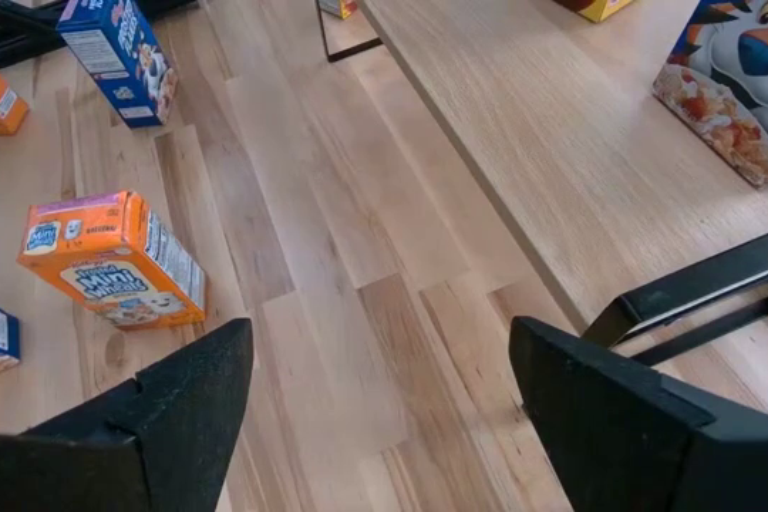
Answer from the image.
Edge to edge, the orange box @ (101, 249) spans 0.132 m.
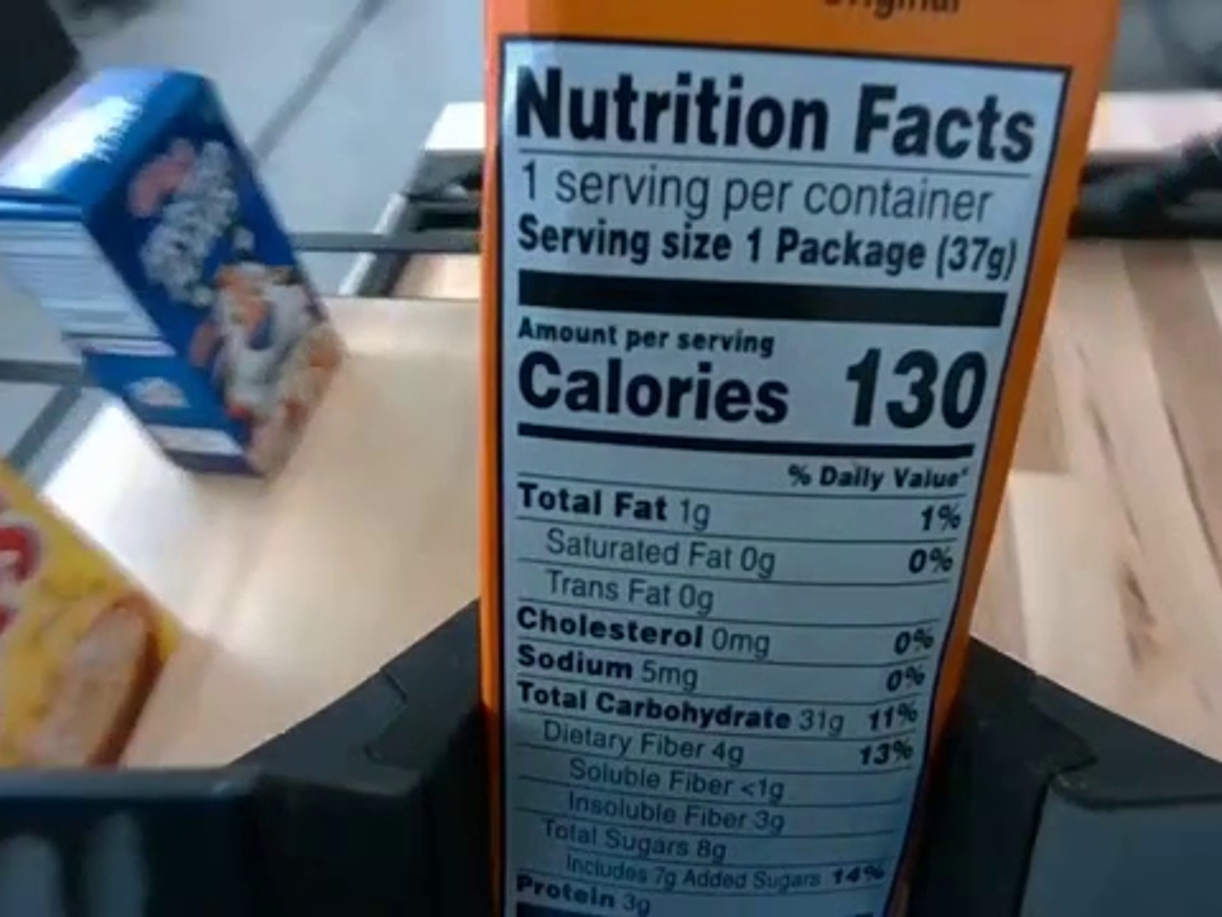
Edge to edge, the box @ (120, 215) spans 0.079 m.
